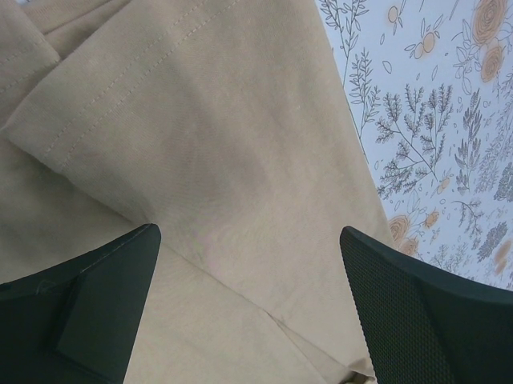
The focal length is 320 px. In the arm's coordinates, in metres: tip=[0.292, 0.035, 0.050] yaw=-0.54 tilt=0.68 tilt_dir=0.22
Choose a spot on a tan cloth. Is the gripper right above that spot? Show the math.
Tan cloth: at (186, 116)
Spot straight below the gripper: (215, 203)
Gap right in the image ≈ -0.014 m
Gap up in the image ≈ 0.050 m
Image right, in the arm's axes = (cos(yaw), sin(yaw)) = (cos(-0.54), sin(-0.54)) = (0.858, -0.514)
Image up, in the arm's axes = (-sin(yaw), cos(yaw)) = (0.514, 0.858)
Move = gap right × image right + gap up × image up = -0.014 × (0.858, -0.514) + 0.050 × (0.514, 0.858) = (0.014, 0.050) m
Goal = tip + move = (0.292, 0.035) + (0.014, 0.050) = (0.306, 0.085) m
Length of the move = √(0.014² + 0.050²) = 0.052 m
Lined up (within 0.02 m)? 0.052 ≥ 0.02, so no
